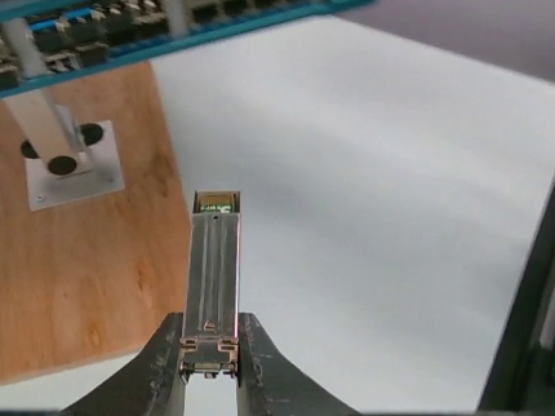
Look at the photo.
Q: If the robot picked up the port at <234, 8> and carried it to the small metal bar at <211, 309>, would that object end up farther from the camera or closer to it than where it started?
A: closer
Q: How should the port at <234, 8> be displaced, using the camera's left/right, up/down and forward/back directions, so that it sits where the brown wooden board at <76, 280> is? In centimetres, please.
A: left: 14.0 cm, then down: 13.1 cm, then forward: 24.9 cm
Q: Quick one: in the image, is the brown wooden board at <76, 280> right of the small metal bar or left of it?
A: left
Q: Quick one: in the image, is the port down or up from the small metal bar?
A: up
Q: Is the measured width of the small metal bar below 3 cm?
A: yep
